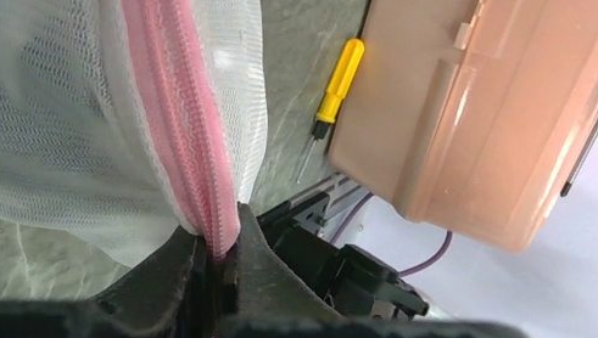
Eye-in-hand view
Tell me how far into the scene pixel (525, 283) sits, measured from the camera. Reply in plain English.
The camera is 28.2 inches from pixel (525, 283).
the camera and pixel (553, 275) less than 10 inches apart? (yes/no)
no
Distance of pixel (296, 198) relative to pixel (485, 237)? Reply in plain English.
roughly 7.2 inches
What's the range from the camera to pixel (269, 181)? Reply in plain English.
The depth is 19.2 inches.
